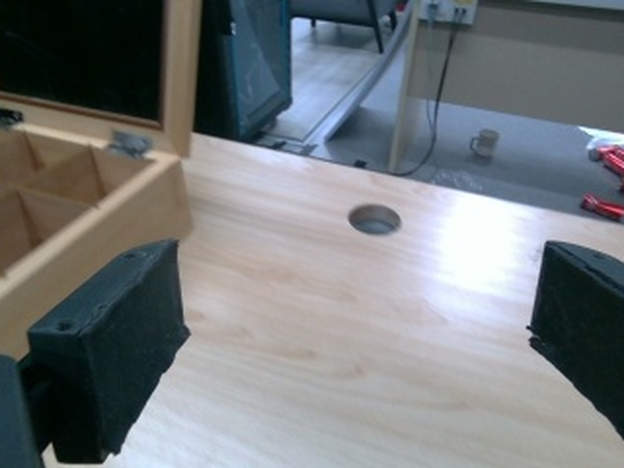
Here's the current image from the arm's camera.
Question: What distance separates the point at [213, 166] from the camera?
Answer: 474 millimetres

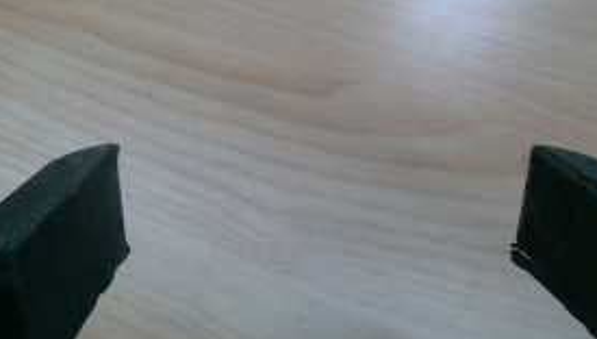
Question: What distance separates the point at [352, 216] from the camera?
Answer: 164 millimetres

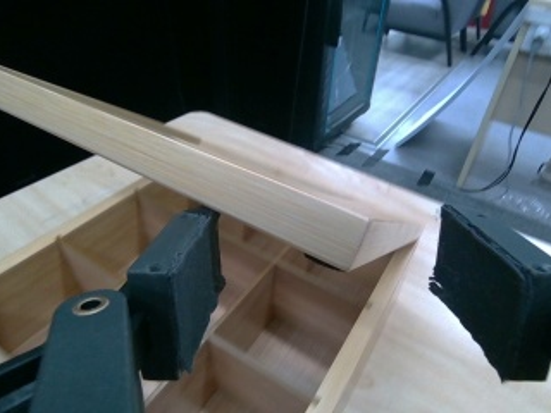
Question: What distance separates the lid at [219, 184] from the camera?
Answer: 80 millimetres

